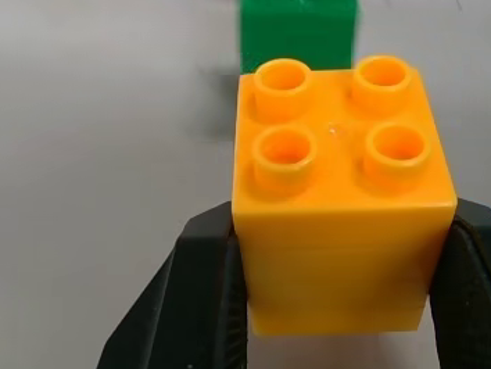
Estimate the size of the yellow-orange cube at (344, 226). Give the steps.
True size ≈ 4.6 cm
Endpoints: (338, 71), (349, 332)
Size in the image = √((349 - 338)² + (332 - 71)²) = 261 px
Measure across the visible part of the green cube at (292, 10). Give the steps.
True size ≈ 2.7 cm
Endpoints: (240, 10), (357, 10)
Size in the image = 357 - 240 = 117 px
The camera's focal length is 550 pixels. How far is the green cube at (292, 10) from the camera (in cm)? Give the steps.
Distance from the camera = focal length × true size / size in the image = 550 × 2.7 / 117 = 12.7 cm
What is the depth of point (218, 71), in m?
0.18
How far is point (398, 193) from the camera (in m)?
0.08
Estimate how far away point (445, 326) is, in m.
0.09
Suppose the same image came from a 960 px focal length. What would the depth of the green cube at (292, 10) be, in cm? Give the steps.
Distance from the camera = focal length × true size / size in the image = 960 × 2.7 / 117 = 22.2 cm
